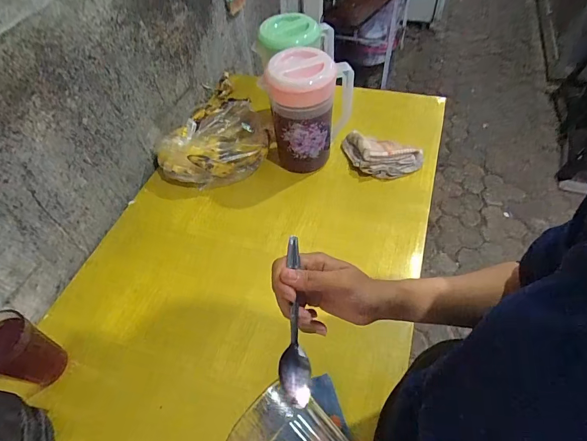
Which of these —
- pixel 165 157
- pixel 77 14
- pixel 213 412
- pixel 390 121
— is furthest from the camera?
pixel 390 121

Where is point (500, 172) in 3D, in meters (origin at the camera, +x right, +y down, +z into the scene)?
(0.999, -0.234, 1.793)

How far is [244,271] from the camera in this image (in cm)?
66.4

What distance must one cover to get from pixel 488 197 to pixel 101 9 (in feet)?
5.377

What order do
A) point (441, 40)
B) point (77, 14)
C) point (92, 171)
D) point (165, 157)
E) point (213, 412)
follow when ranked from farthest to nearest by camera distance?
1. point (441, 40)
2. point (165, 157)
3. point (92, 171)
4. point (77, 14)
5. point (213, 412)

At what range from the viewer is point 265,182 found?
2.548ft

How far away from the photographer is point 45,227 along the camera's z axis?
61.9cm

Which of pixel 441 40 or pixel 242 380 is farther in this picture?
pixel 441 40

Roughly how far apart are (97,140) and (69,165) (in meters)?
0.073

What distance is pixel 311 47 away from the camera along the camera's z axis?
66.9cm

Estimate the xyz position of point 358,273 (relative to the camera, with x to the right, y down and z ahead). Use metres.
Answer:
(0.059, 0.048, 0.338)

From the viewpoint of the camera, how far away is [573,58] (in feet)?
6.603

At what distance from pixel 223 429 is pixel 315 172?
48.9cm

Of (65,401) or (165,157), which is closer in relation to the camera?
(65,401)

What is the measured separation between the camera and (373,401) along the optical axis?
1.741ft

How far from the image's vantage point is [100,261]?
2.279 ft

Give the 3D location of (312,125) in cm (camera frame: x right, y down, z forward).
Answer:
(3.5, -17.4, 68.0)

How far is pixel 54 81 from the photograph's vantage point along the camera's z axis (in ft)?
1.859

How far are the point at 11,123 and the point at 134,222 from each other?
27.2cm

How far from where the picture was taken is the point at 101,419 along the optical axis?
536mm

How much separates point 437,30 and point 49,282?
2.581 m

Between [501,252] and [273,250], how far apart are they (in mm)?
1213

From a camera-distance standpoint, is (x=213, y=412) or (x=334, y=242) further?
(x=334, y=242)
